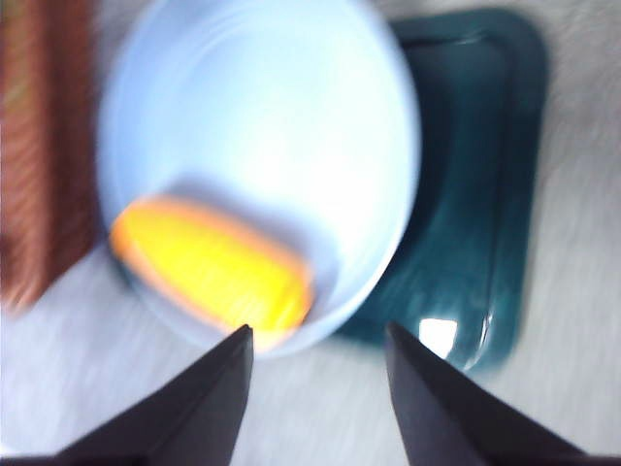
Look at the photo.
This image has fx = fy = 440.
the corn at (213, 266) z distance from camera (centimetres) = 22.0
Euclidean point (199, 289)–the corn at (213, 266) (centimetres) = 1.6
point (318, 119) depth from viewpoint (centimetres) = 22.6
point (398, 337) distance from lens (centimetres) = 10.9
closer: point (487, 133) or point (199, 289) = point (487, 133)
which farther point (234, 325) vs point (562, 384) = point (234, 325)
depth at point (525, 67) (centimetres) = 18.0
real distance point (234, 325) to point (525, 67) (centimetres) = 17.4
